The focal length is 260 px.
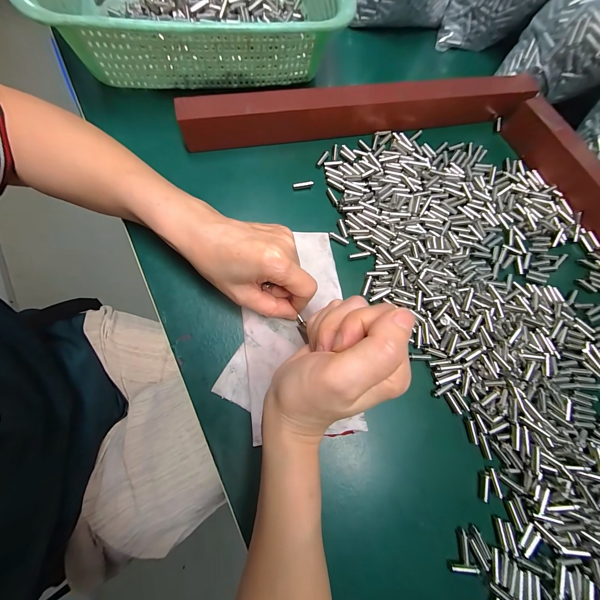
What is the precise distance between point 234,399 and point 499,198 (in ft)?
1.119

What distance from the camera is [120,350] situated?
346 millimetres

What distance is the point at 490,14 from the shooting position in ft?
1.062

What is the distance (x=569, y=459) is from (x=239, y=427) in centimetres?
26.5

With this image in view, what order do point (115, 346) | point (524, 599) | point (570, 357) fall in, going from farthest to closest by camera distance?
point (115, 346) → point (570, 357) → point (524, 599)

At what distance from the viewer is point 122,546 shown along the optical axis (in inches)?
11.05

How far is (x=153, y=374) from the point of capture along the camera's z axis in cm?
34.7

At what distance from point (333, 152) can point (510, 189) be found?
201mm

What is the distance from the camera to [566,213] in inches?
11.14

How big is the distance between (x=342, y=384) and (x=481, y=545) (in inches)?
7.75

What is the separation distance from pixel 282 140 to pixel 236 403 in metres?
0.271

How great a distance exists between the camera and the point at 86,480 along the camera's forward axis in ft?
0.923

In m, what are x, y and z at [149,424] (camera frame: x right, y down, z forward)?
(-0.165, 0.136, 0.283)

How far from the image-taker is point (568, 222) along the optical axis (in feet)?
0.922

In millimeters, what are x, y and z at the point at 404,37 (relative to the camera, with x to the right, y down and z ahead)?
(148, -370, 366)

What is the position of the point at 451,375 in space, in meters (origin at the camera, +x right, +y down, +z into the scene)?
(0.131, 0.065, 0.224)

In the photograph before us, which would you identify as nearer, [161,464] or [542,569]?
[542,569]

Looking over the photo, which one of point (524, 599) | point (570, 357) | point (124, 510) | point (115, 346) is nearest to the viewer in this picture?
point (524, 599)

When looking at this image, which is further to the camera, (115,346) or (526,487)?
(115,346)

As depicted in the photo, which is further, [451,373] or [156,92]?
[156,92]

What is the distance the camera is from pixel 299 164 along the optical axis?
28.0 cm

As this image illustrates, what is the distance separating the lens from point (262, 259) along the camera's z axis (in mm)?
175

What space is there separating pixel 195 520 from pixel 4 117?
435 millimetres
